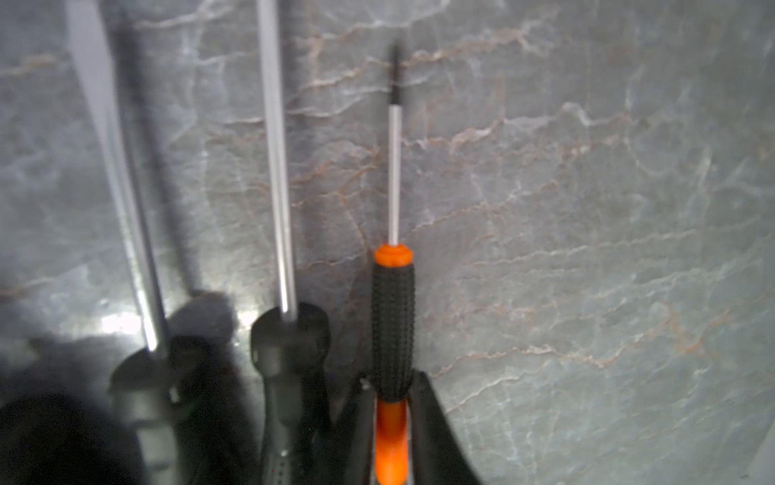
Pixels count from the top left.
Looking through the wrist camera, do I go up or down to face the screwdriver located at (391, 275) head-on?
up
